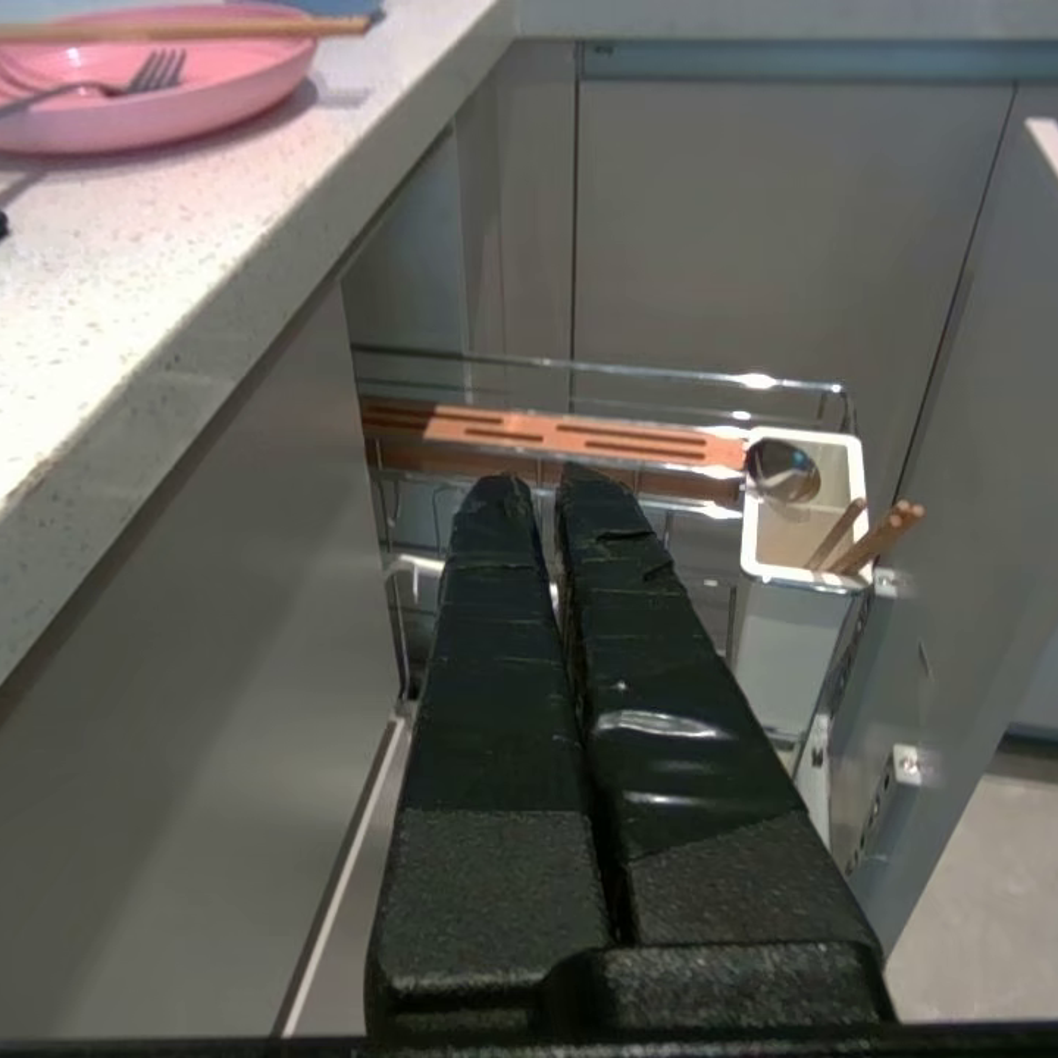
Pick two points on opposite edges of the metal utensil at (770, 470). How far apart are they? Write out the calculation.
True span ≈ 4.8 cm
Edge pixels: (744, 470), (819, 470)
Span in the image = 819 - 744 = 75 px
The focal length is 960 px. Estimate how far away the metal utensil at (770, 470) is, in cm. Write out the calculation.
Depth = focal length × true span / span in the image = 960 × 4.8 / 75 = 61.4 cm
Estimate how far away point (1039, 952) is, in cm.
92.2
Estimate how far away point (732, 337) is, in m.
0.835
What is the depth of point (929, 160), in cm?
70.7
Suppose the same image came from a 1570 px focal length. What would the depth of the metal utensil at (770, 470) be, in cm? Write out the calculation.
Depth = focal length × true span / span in the image = 1570 × 4.8 / 75 = 100.5 cm
